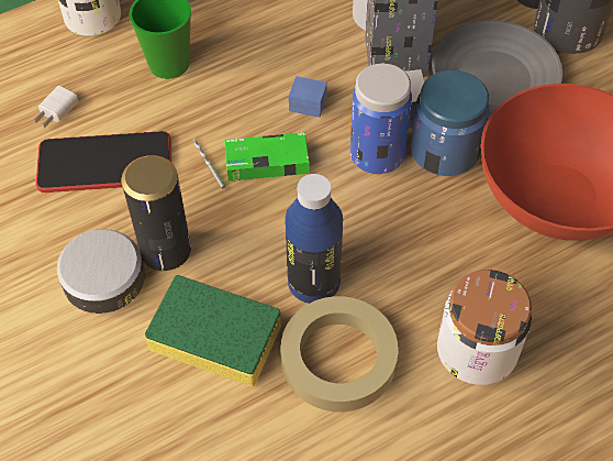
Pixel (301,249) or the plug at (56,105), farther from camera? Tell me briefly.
Farther: the plug at (56,105)
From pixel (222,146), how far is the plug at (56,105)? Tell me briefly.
They're about 19.7 cm apart.
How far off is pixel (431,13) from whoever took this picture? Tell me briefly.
Roughly 111.3 cm.
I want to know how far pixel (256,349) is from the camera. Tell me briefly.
Close to 96.5 cm.
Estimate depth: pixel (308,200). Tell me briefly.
90.2 cm from the camera.
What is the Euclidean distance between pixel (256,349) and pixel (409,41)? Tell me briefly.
It's about 40.8 cm.
